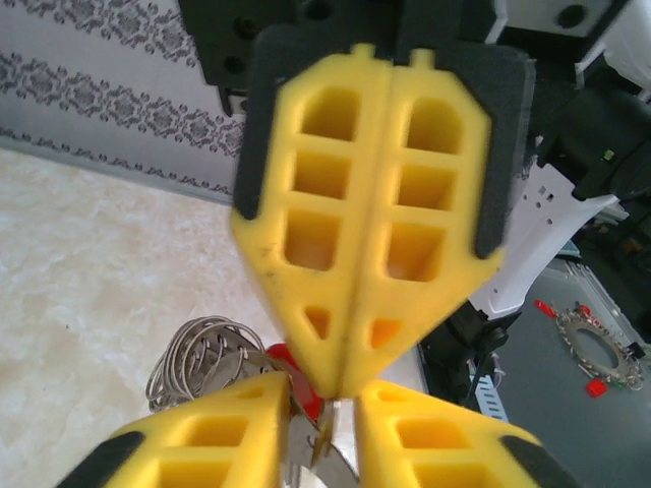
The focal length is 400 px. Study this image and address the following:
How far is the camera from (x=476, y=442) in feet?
0.21

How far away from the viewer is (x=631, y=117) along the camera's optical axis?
0.31m

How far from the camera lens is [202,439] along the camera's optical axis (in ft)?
0.24

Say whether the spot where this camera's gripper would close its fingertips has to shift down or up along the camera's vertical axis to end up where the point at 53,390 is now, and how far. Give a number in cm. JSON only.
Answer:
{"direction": "down", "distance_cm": 10.5}

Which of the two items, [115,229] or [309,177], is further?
[115,229]

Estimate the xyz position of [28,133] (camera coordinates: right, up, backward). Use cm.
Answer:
(-48.4, 19.0, -66.1)

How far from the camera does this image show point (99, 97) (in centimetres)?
62.8

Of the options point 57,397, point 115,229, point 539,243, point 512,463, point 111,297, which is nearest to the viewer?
point 512,463

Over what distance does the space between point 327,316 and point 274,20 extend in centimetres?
7.0

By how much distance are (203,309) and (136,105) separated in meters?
0.36

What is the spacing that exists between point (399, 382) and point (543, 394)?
0.849ft

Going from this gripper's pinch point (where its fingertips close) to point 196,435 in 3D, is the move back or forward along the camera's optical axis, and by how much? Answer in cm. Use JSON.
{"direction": "back", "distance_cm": 2.4}

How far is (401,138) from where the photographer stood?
0.07 m

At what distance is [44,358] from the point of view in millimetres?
401

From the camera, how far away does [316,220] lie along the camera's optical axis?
74mm

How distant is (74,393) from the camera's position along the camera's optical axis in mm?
388

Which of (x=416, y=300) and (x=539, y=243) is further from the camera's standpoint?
(x=539, y=243)

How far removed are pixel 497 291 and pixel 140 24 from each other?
59.8cm

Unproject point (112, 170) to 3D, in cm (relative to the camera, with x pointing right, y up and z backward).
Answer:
(-35.7, 13.4, -68.9)

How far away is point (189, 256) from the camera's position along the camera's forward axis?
1.852 ft

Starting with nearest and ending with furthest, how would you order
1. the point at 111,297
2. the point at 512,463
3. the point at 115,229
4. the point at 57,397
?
the point at 512,463, the point at 57,397, the point at 111,297, the point at 115,229

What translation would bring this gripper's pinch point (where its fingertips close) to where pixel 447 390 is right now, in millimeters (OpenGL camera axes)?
(175, -162, -451)

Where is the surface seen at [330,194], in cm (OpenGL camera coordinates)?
(0.2, 1.1, -8.1)

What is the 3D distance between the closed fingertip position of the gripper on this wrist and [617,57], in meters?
0.32

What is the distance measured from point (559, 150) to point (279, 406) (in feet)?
1.27

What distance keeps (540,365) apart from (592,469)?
159mm
